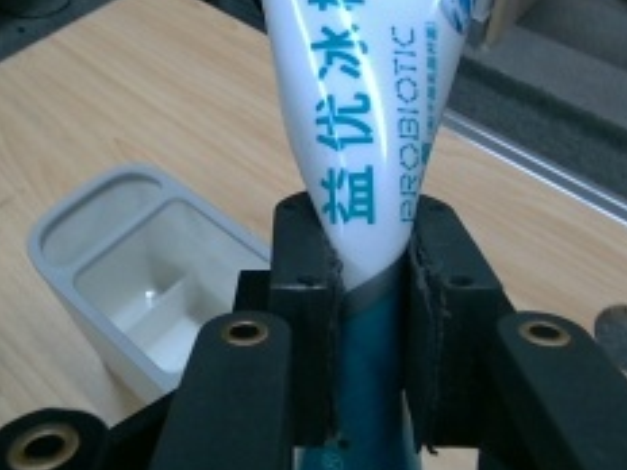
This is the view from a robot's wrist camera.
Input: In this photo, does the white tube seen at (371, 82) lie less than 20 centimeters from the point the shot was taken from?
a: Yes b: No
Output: a: Yes
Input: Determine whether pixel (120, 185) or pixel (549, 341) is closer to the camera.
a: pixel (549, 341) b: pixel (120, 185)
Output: a: pixel (549, 341)
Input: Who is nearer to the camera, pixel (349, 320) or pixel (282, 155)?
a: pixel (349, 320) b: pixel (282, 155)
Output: a: pixel (349, 320)
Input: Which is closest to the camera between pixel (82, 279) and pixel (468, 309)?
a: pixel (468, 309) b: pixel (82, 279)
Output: a: pixel (468, 309)
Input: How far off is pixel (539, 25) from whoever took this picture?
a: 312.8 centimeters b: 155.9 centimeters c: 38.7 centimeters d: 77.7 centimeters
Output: b: 155.9 centimeters
